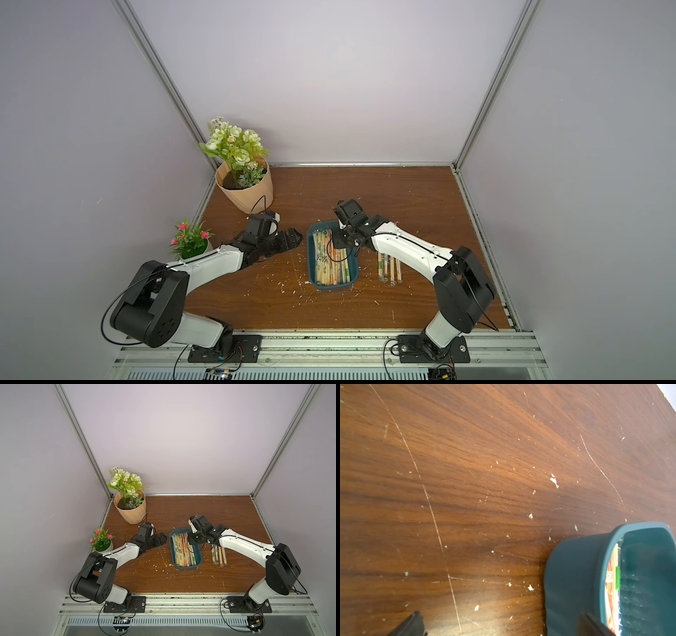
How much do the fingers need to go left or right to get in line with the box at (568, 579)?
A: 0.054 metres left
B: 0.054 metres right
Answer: B
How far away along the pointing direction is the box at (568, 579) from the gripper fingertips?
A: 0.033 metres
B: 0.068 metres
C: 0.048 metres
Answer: A
